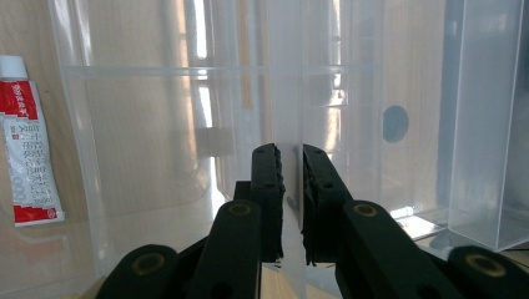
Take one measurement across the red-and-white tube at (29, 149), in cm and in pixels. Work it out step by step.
Physical size ~ 13.6 cm
Endpoints: (17, 56), (39, 223)
Size in pixels = sqrt((39 - 17)**2 + (223 - 56)**2) = 168 px
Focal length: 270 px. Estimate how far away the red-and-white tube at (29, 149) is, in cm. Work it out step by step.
Distance = focal length * physical size / size in pixels = 270 * 13.6 / 168 = 21.9 cm
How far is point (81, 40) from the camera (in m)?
0.22
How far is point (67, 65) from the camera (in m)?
0.22
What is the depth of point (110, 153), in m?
0.24
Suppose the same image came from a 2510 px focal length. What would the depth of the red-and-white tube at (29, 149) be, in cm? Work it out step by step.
Distance = focal length * physical size / size in pixels = 2510 * 13.6 / 168 = 203.2 cm
